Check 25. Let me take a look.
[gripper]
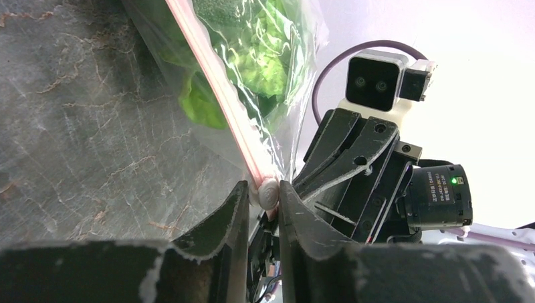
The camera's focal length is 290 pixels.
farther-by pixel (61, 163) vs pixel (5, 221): 2.0 cm
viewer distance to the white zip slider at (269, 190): 13.7 cm
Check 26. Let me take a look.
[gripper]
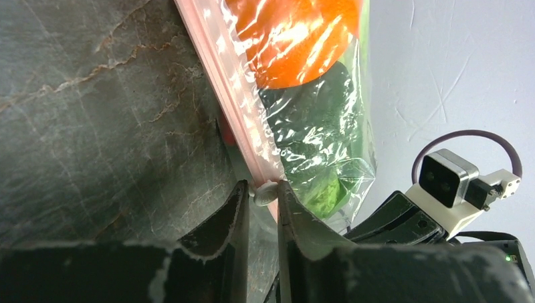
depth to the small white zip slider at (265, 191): 13.5 cm
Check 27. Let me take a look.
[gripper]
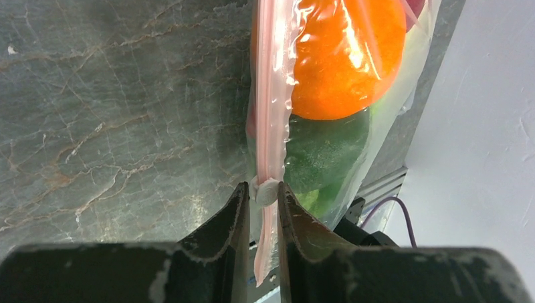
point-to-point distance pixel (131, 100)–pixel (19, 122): 5.8 cm
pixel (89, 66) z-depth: 16.4 cm
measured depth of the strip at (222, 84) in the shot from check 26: 10.9 cm
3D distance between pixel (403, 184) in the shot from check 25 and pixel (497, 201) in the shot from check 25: 56.4 cm
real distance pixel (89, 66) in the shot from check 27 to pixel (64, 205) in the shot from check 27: 9.1 cm
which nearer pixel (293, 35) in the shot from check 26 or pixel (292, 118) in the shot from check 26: Pixel (293, 35) in the shot from check 26
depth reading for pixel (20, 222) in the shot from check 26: 7.3 cm
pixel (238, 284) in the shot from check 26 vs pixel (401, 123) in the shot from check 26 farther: Pixel (401, 123) in the shot from check 26
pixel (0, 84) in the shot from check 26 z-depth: 6.7 cm
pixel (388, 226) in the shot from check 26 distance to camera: 26.3 cm
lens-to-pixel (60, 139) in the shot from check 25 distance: 12.4 cm
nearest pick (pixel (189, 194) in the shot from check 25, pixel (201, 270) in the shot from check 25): Pixel (201, 270) in the shot from check 25
